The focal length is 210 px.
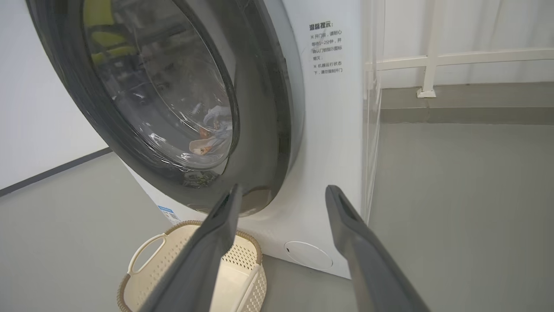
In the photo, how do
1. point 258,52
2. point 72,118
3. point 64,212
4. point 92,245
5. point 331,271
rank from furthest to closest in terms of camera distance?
1. point 72,118
2. point 64,212
3. point 92,245
4. point 331,271
5. point 258,52

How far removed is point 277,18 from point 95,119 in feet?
1.322

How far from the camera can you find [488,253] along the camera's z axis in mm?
402

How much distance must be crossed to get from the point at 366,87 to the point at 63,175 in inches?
66.80

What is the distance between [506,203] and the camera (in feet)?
1.555

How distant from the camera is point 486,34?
682mm

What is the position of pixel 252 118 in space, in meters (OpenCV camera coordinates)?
(-0.026, -0.037, 0.216)

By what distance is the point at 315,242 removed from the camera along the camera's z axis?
1.232 ft

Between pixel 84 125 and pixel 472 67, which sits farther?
pixel 84 125

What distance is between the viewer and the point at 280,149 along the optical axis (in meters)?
0.223

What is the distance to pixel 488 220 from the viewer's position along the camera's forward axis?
0.454 metres

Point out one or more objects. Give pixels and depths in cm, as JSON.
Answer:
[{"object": "basket", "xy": [233, 283], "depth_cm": 49.3}, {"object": "white railing", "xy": [432, 56], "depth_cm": 72.7}, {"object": "door", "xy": [264, 129], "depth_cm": 21.6}]

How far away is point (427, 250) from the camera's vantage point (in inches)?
17.22

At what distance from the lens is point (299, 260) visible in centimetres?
43.5

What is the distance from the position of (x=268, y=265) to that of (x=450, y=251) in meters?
0.390

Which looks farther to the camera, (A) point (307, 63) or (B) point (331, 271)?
(B) point (331, 271)

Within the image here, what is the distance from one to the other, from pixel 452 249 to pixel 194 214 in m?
0.574

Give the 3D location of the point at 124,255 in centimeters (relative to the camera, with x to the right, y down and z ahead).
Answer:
(-46.5, 30.1, 62.4)
